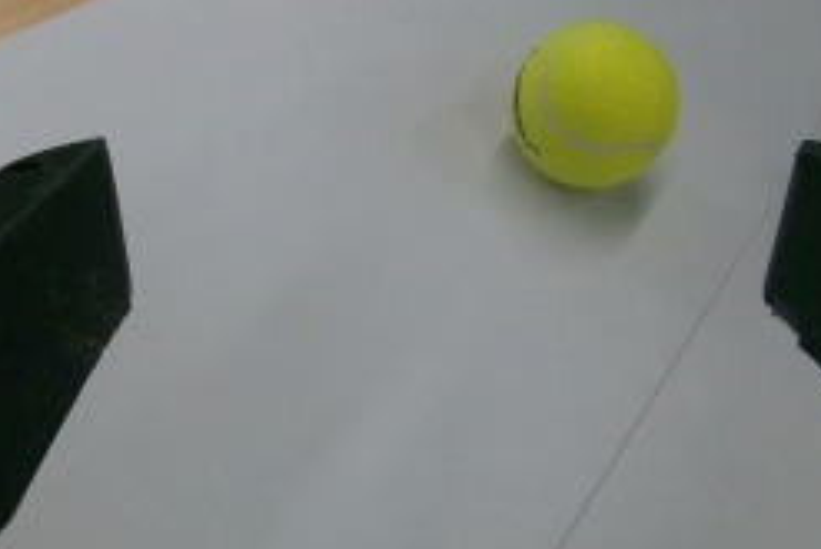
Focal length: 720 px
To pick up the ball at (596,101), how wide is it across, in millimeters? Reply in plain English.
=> The true width of the ball at (596,101) is 63 millimeters.
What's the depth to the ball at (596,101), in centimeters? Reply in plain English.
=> The distance from the camera to the ball at (596,101) is 26.7 centimeters.
